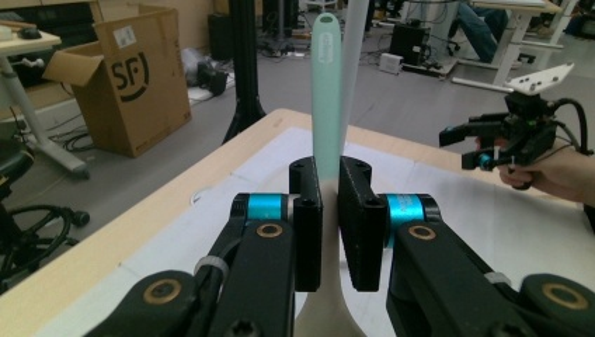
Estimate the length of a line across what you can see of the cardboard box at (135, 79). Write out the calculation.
True size ≈ 70.0 cm
Opposite edges: (96, 24), (172, 131)
Apparent size = sqrt((172 - 96)^2 + (131 - 24)^2) = 131 px
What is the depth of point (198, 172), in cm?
51.7
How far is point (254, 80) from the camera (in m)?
1.390
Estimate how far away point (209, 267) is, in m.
0.064
